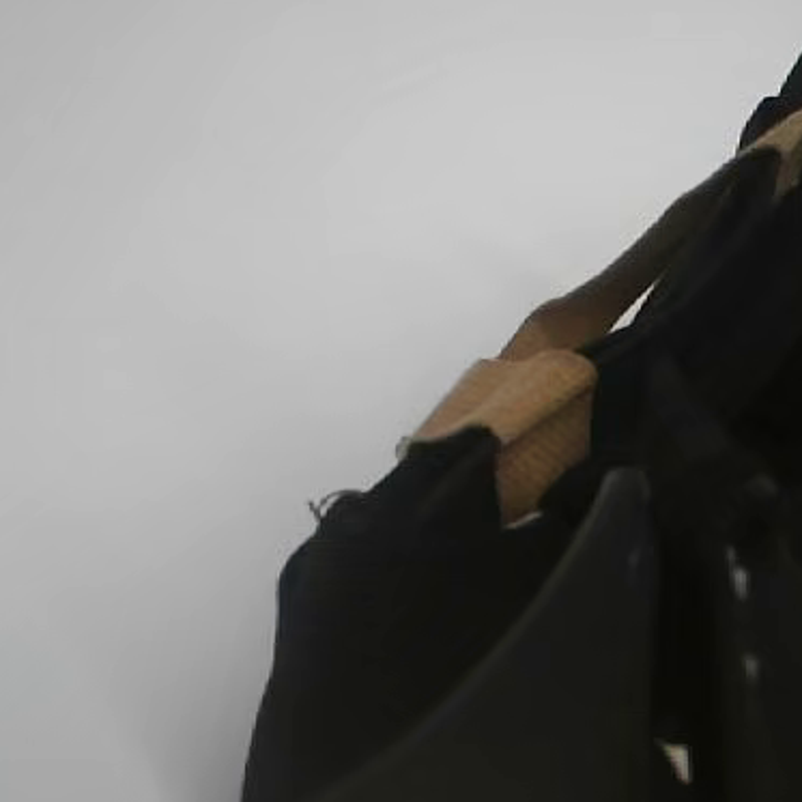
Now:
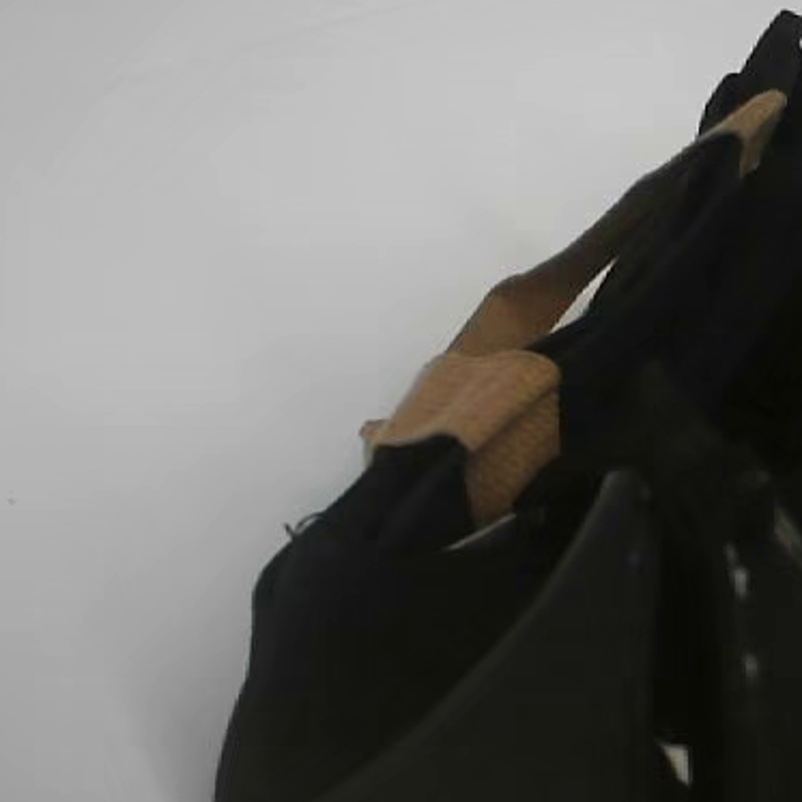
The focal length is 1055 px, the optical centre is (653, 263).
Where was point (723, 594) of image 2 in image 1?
on the gripper
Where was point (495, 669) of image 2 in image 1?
on the gripper
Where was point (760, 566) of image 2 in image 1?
on the gripper
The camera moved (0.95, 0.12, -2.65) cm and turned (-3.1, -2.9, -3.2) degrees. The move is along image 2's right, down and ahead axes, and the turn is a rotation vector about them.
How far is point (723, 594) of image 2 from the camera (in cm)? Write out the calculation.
In image 1: it moves with the camera, so can't triangulate
Depth ≈ 9.0 cm
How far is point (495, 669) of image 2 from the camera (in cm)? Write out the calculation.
In image 1: it moves with the camera, so can't triangulate
Depth ≈ 7.9 cm
